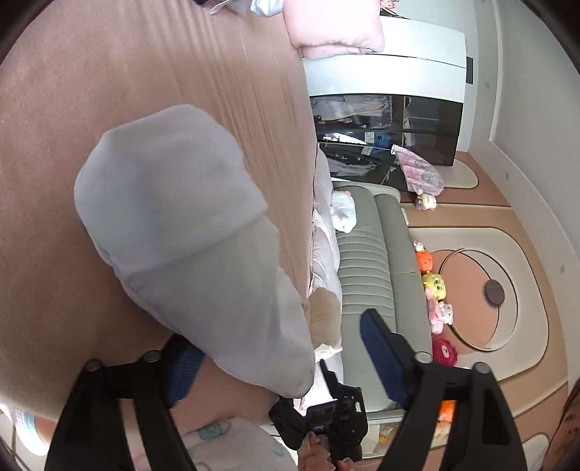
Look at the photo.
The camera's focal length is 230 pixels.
What's the depth of the surface at (295, 212) in this frame (centimetres)?
=> 53.7cm
How much distance lies between the surface at (351, 251) and the surface at (292, 159), point to point (centimetres)?
=> 84.4cm
Who's closer to the camera, the surface at (351, 251) or the surface at (277, 145)?
=> The surface at (277, 145)
Please report the distance between the lens and the surface at (292, 159). (in centimetres)
=> 51.9cm
Please report the distance between the lens and the surface at (394, 317). (in centimetres)
=> 104.2cm
What distance is the surface at (327, 138) from the camera at (centimetres)?
=> 215.1cm
What depth would a depth sensor at the camera report for the surface at (358, 359) (centimetres)?
=> 86.4cm
